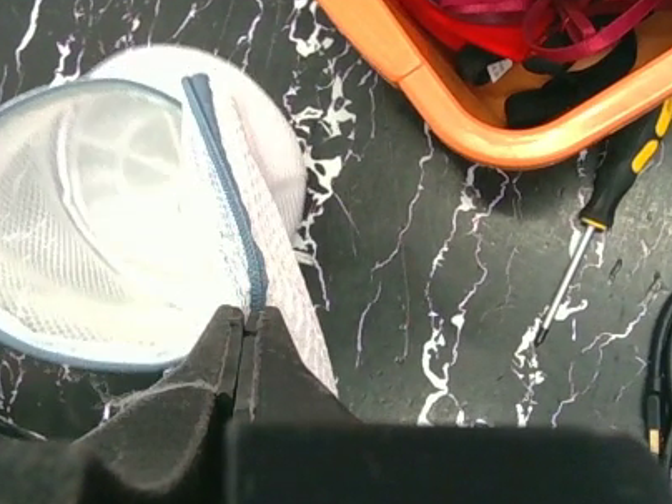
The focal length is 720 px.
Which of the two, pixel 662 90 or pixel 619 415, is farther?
pixel 619 415

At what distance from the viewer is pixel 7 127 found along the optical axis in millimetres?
312

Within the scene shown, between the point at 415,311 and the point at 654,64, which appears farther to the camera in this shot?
the point at 415,311

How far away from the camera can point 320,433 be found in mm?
35

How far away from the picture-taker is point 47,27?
1.720 feet

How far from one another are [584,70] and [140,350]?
0.27 meters

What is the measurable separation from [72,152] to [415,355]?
0.23 metres

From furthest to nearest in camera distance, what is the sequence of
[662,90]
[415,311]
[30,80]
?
1. [30,80]
2. [415,311]
3. [662,90]

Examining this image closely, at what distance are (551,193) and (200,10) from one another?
26.3cm

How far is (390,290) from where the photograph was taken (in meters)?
0.44

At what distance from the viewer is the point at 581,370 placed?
411mm

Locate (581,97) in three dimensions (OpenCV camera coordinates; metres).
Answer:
(0.129, -0.082, 0.389)

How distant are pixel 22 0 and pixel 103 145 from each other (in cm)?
29.9

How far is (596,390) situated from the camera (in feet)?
1.34

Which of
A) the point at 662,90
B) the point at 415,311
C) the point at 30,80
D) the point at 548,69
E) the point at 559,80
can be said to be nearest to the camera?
the point at 662,90

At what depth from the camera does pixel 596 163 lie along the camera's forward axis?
0.41 m

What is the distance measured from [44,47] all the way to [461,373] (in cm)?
38.1

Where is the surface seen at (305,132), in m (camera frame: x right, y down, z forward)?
(-0.021, -0.077, 0.463)

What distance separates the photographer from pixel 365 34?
34.1cm

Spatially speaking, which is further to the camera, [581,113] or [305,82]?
[305,82]

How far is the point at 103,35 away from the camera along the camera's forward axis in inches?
20.05

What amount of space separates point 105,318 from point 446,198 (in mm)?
209

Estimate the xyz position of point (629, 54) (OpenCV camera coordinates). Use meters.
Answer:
(0.153, -0.104, 0.386)
